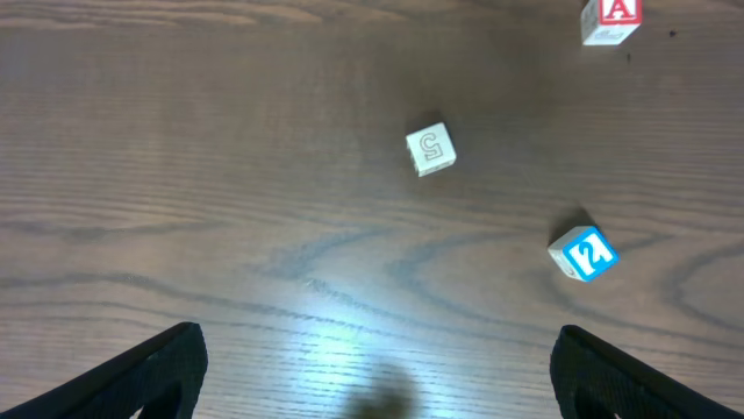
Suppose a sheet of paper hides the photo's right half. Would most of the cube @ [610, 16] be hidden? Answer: yes
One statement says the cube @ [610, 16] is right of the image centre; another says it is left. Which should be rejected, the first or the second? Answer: the second
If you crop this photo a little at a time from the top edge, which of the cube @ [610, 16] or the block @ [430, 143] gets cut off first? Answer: the cube
